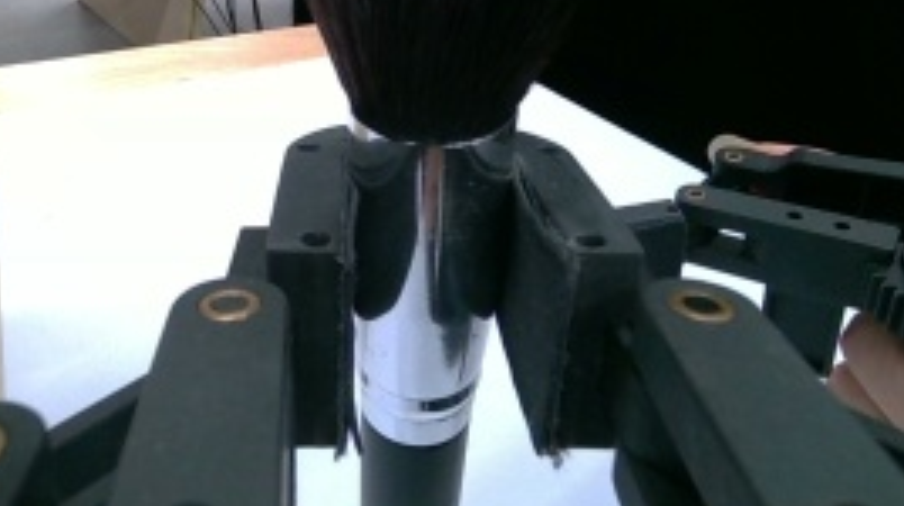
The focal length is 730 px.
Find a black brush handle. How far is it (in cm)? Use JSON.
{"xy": [409, 473], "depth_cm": 11.6}
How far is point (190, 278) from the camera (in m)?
0.327
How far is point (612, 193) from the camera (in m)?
0.468
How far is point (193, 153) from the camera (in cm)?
41.9
